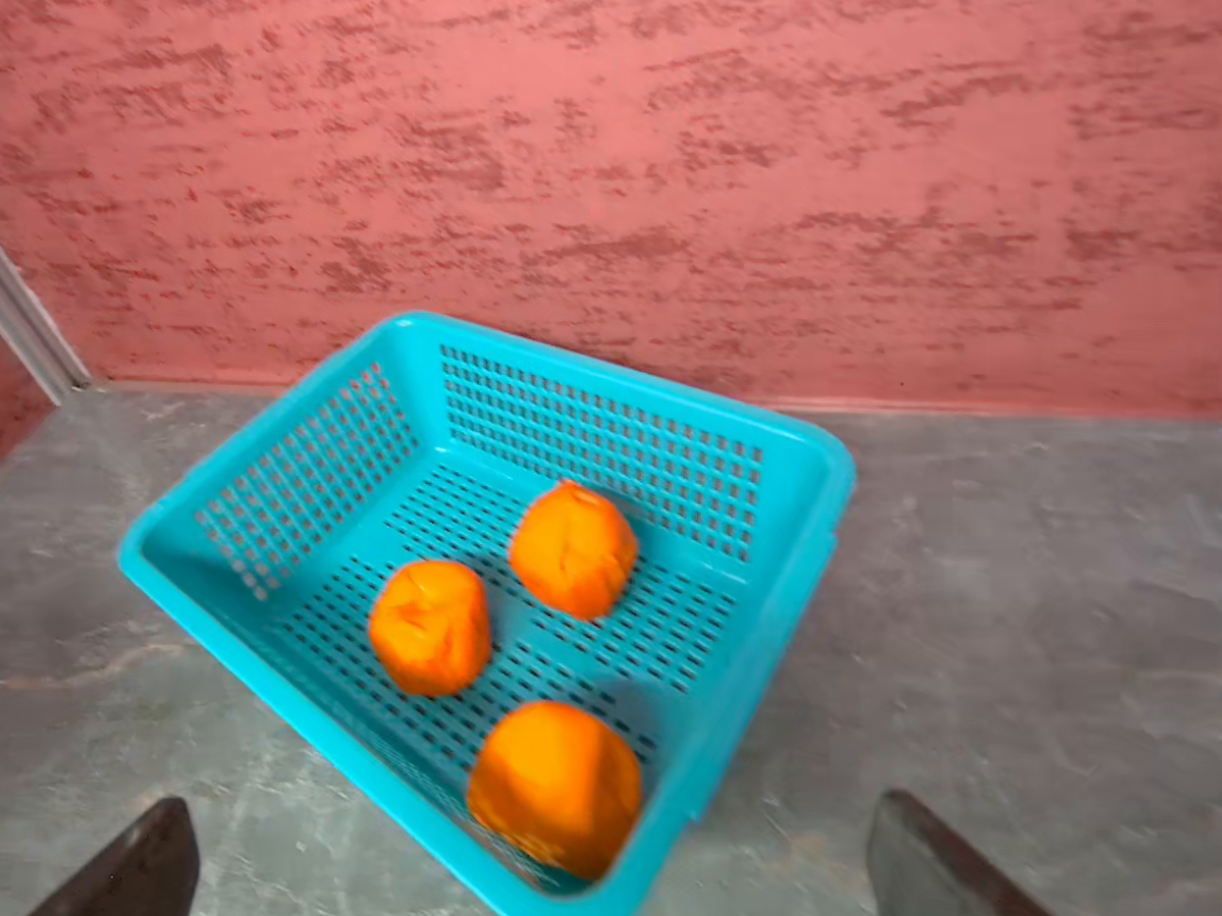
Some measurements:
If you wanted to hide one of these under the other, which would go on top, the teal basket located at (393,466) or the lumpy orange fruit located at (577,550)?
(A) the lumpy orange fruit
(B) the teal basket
(B) the teal basket
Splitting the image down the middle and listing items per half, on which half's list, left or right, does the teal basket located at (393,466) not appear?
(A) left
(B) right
(B) right
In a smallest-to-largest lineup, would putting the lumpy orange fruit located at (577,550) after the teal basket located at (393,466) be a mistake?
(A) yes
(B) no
(A) yes
